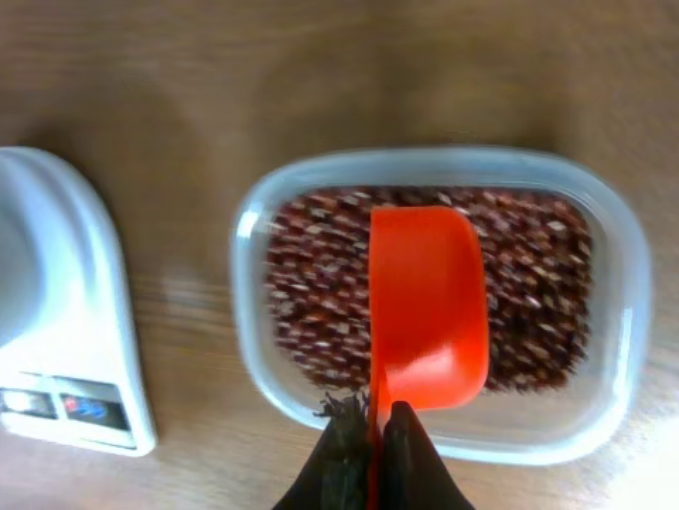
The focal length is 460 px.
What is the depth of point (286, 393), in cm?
20.8
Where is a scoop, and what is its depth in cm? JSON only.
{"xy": [425, 262], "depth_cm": 11.8}
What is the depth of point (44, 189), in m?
0.283
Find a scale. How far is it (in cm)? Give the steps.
Location: (61, 377)
Opposite edges: (9, 148), (83, 446)
Span in pixels = sqrt((83 - 9)**2 + (446 - 148)**2) = 307 px
Real span ~ 22.3 cm
Distance = focal length * real span / span in pixels = 460 * 22.3 / 307 = 33.4 cm
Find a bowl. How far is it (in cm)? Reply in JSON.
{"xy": [535, 429], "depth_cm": 18.1}
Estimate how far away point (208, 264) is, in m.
0.297
